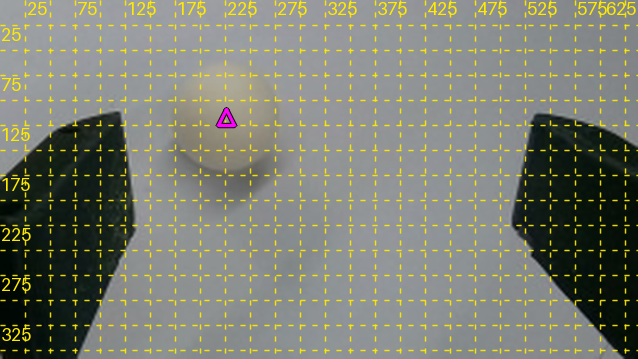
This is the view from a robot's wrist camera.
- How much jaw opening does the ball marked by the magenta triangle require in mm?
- 37 millimetres
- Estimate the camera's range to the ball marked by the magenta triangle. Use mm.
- 182 millimetres
